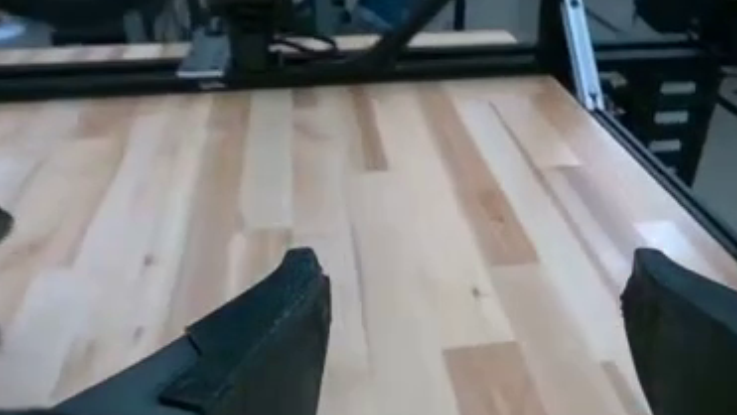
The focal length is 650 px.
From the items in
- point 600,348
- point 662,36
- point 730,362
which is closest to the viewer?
point 730,362

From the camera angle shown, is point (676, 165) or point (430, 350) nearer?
point (430, 350)

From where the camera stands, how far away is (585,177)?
0.569 metres

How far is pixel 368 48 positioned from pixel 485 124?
18.7 cm

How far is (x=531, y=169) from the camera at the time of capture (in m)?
0.582

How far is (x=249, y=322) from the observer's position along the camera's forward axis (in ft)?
0.263

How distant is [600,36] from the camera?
32.97 inches

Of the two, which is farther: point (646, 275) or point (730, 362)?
point (646, 275)

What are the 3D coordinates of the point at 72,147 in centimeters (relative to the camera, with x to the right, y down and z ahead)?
(-28.2, -5.8, 63.4)

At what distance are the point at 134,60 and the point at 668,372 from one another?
31.67 inches

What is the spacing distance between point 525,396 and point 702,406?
0.967 ft

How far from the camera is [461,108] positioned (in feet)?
2.315

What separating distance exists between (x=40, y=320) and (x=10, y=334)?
0.018 m

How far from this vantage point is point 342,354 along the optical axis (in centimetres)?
39.1

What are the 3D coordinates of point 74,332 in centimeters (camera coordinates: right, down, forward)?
(-18.0, 7.7, 41.3)

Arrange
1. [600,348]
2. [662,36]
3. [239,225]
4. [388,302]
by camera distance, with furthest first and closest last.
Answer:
[662,36], [239,225], [388,302], [600,348]

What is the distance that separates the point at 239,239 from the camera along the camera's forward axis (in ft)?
1.629

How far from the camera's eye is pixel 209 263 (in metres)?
0.473

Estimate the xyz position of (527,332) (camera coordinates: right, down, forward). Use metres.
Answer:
(0.100, 0.078, 0.401)

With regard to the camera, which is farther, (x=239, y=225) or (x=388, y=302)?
(x=239, y=225)

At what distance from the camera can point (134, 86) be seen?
2.431ft

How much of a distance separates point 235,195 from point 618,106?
1.724 ft

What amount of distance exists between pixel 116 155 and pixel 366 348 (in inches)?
13.71
